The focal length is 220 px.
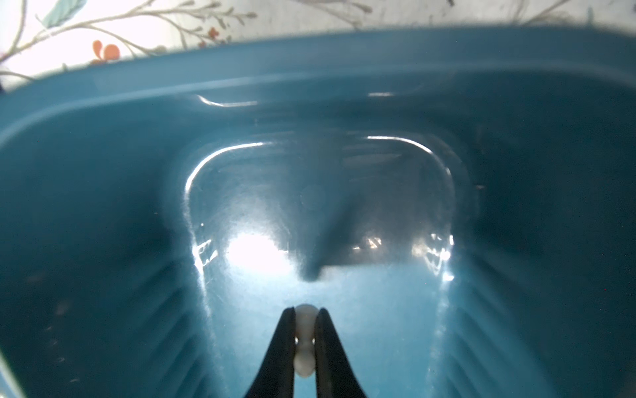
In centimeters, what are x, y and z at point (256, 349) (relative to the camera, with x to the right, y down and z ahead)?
(-3.0, 8.8, 13.5)

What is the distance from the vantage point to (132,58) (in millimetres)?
94

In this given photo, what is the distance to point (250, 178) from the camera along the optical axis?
0.339ft

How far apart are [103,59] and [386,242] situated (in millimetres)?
147

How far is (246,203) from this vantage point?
0.351 ft

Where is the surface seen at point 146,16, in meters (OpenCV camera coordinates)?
(-0.064, -0.067, 0.089)

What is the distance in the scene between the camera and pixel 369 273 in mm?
114

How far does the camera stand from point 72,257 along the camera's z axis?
0.223ft

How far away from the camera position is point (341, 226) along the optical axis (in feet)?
0.35

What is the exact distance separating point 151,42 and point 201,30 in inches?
0.87

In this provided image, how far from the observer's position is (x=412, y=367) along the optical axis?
132 millimetres

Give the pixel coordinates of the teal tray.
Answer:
(310,68)

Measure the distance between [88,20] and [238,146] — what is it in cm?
7.6

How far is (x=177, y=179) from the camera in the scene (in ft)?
0.33

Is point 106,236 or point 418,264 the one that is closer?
point 106,236

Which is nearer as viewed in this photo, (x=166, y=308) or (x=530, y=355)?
(x=530, y=355)

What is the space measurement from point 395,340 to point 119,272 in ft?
0.45

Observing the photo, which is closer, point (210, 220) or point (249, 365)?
point (210, 220)
